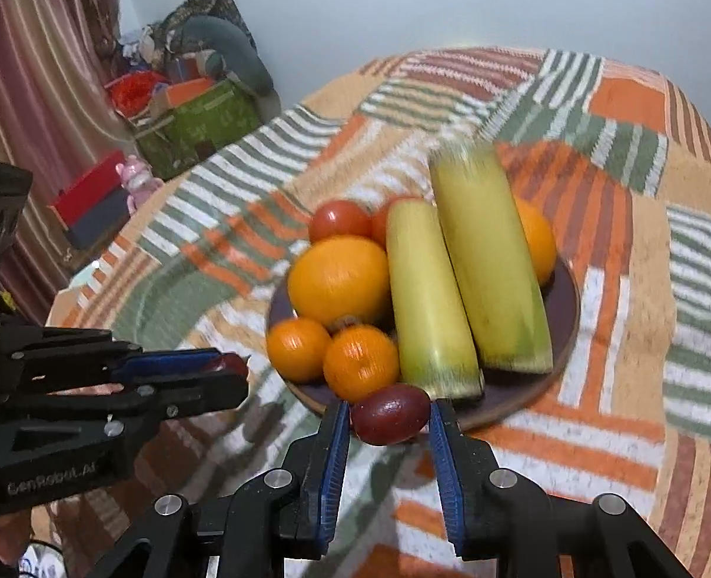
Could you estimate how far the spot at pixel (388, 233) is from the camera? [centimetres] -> 20 centimetres.
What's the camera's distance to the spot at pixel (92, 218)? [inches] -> 33 inches.
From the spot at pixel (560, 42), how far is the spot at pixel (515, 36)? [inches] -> 6 inches.
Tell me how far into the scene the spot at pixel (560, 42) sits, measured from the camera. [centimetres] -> 86 centimetres.
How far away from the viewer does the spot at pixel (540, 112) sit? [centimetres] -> 38 centimetres.
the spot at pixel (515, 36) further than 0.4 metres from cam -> Yes.
